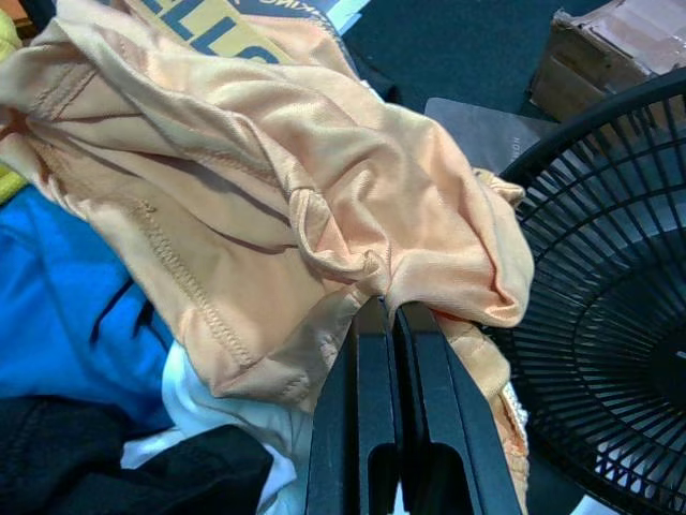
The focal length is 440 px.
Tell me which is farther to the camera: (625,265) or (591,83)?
(591,83)

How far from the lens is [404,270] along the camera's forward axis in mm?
110

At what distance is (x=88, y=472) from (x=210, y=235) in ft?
0.248

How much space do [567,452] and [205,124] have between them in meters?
0.347

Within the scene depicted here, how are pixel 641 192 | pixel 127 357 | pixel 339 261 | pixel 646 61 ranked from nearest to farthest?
pixel 339 261, pixel 127 357, pixel 641 192, pixel 646 61

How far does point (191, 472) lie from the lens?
0.123 m

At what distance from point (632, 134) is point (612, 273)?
82mm

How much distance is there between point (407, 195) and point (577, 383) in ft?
0.824

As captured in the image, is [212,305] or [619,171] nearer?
[212,305]

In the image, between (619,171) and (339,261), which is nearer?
(339,261)

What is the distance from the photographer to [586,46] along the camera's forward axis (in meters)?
0.756

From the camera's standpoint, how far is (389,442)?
0.219ft

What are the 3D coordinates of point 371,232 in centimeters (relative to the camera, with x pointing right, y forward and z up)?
(0.7, 11.6, 0.6)

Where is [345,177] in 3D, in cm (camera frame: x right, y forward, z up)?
(0.0, 12.0, 2.1)

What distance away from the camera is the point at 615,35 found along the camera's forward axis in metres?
0.734

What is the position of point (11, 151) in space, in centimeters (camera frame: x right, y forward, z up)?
(-11.2, 14.4, 3.4)

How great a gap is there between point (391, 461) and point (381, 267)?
0.164 ft

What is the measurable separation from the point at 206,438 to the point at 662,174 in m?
0.225

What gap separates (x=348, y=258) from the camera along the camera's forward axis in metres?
0.110

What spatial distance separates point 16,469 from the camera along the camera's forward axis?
0.111m

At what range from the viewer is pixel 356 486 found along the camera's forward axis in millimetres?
63

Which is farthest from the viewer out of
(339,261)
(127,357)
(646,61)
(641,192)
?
(646,61)

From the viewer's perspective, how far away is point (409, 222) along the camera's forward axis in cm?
12.0
